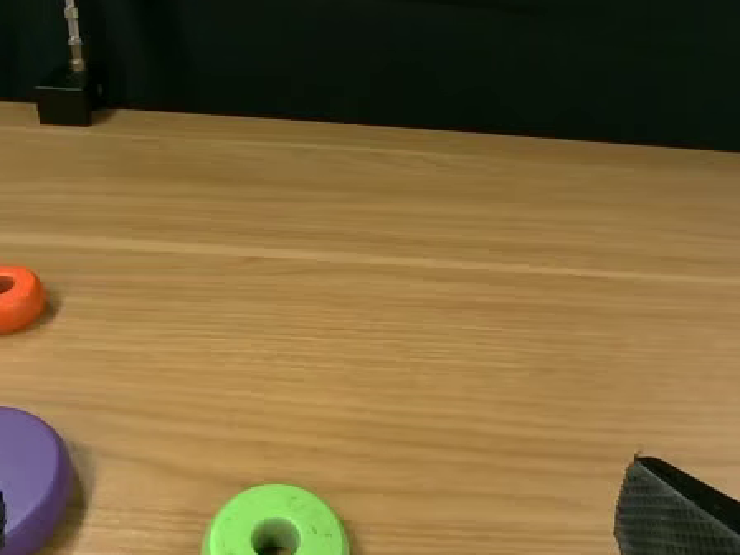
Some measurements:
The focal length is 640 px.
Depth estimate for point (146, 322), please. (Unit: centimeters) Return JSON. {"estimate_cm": 34.5}
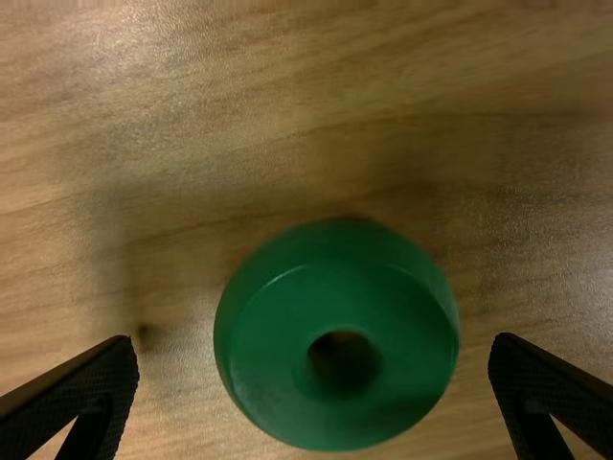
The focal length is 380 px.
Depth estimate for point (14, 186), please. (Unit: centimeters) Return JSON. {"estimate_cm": 8.5}
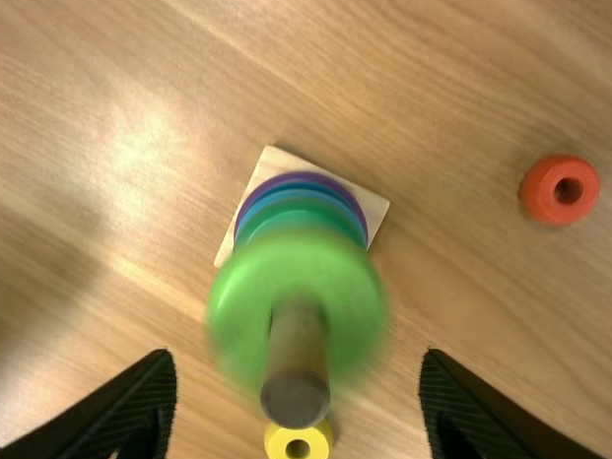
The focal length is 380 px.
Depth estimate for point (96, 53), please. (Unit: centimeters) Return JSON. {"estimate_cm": 23.1}
